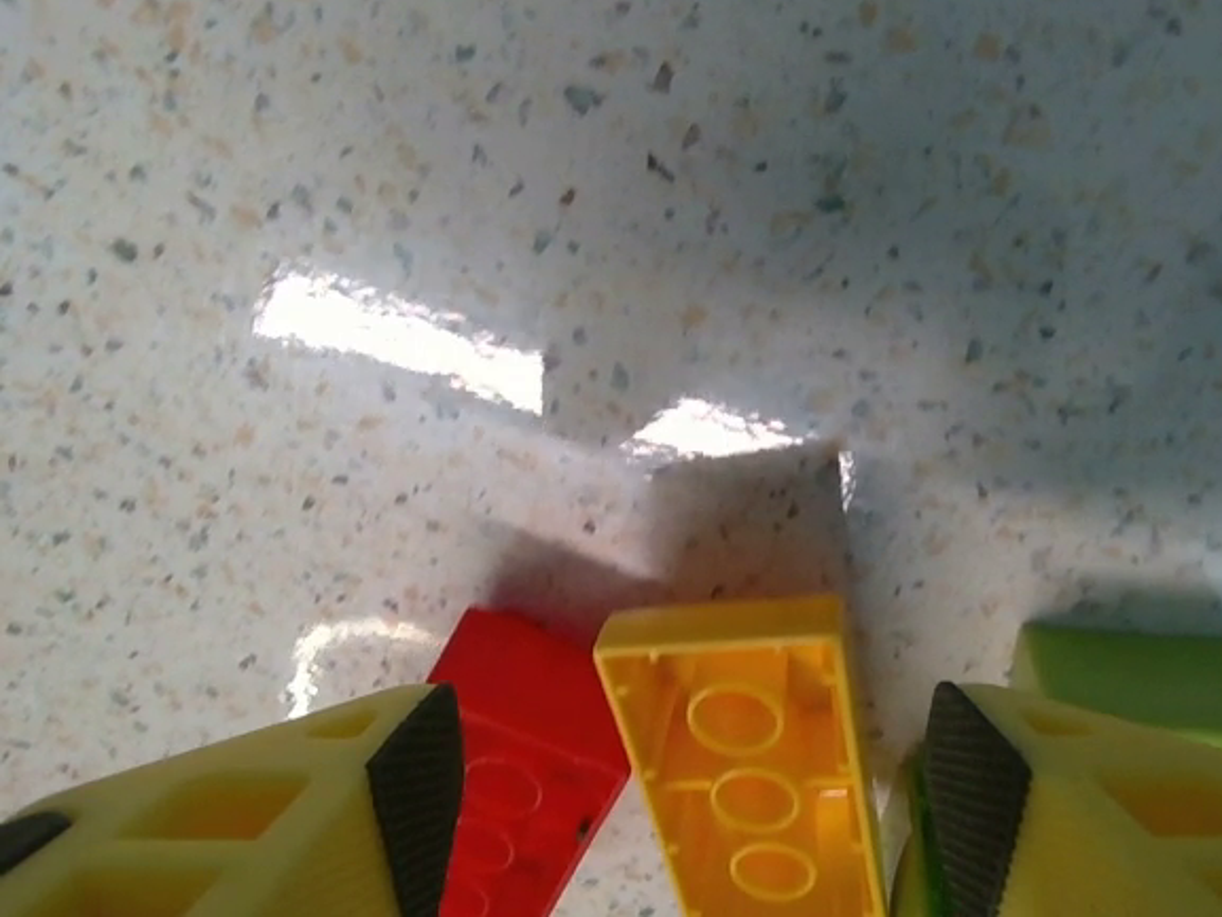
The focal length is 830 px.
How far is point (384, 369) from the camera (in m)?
0.118
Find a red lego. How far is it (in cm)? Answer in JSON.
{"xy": [547, 769], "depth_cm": 11.8}
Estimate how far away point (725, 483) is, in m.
0.119
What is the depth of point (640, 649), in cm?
10.4
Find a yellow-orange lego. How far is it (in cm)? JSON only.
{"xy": [731, 695], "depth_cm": 11.0}
